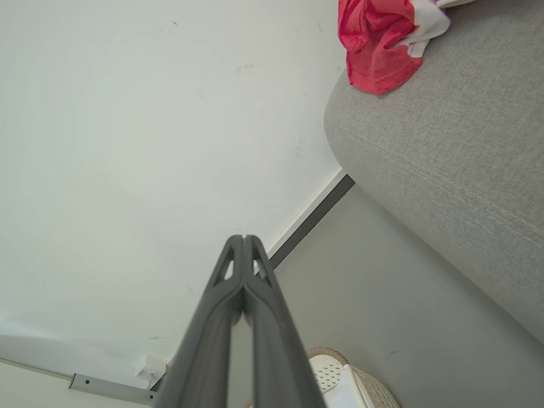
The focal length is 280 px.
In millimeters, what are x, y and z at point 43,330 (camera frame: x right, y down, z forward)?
(-770, 423, 824)

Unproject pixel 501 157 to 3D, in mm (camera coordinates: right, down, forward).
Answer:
(153, -31, 196)

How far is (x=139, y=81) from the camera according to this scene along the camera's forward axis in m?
0.587

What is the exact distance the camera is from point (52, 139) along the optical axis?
0.593 meters

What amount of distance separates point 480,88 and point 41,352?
1.327m

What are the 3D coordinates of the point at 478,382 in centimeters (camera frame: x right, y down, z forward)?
(29.8, 25.7, 39.1)

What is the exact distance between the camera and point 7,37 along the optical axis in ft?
1.620

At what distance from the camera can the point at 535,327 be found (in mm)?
205

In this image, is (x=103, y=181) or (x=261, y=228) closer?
(x=103, y=181)

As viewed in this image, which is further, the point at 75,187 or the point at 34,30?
the point at 75,187

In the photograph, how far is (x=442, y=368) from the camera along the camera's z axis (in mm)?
434

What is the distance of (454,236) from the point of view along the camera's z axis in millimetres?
242

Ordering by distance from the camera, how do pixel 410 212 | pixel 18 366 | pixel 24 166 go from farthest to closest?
pixel 18 366 → pixel 24 166 → pixel 410 212

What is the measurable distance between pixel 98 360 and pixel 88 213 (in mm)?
648

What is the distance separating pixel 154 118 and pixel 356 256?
0.574m

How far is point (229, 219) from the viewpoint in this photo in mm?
791

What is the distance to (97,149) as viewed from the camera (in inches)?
24.64

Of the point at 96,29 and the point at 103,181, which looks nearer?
the point at 96,29

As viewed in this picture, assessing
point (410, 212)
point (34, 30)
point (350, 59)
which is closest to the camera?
point (410, 212)

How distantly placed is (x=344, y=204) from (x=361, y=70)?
1.647ft

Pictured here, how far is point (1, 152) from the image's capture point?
1.890 ft

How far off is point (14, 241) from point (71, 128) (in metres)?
0.372

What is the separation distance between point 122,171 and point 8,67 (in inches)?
11.62
